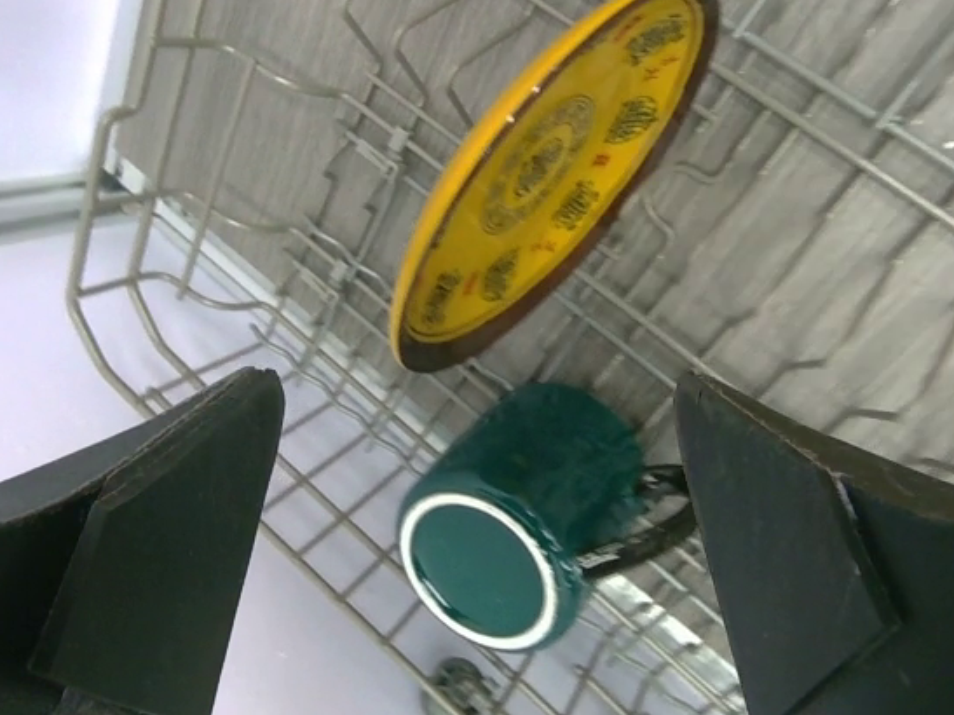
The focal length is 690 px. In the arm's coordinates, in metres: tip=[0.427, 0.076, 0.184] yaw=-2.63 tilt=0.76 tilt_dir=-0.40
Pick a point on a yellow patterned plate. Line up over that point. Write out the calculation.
Yellow patterned plate: at (536, 182)
Spot straight below the gripper: (677, 246)
Gap right in the image ~ -0.032 m
Gap up in the image ~ 0.032 m
Image right, in the arm's axes = (cos(yaw), sin(yaw)) = (cos(-2.63), sin(-2.63)) = (-0.872, -0.490)
Image up, in the arm's axes = (-sin(yaw), cos(yaw)) = (0.490, -0.872)
Move = gap right * image right + gap up * image up = -0.032 * (-0.872, -0.490) + 0.032 * (0.490, -0.872) = (0.044, -0.012) m
Goal = tip + move = (0.427, 0.076) + (0.044, -0.012) = (0.471, 0.064) m
Length of the move = sqrt(0.044**2 + (-0.012)**2) = 0.046 m
Lined up already (within 0.02 m)? 0.046 >= 0.02, so no
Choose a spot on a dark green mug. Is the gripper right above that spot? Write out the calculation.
Dark green mug: at (524, 510)
Spot straight below the gripper: (677, 246)
Gap right in the image ~ -0.025 m
Gap up in the image ~ -0.083 m
Image right, in the arm's axes = (cos(yaw), sin(yaw)) = (cos(-2.63), sin(-2.63)) = (-0.872, -0.490)
Image up, in the arm's axes = (-sin(yaw), cos(yaw)) = (0.490, -0.872)
Move = gap right * image right + gap up * image up = -0.025 * (-0.872, -0.490) + (-0.083) * (0.490, -0.872) = (-0.019, 0.085) m
Goal = tip + move = (0.427, 0.076) + (-0.019, 0.085) = (0.408, 0.161) m
Length of the move = sqrt((-0.019)**2 + 0.085**2) = 0.087 m
Lined up (within 0.02 m)? 0.087 >= 0.02, so no
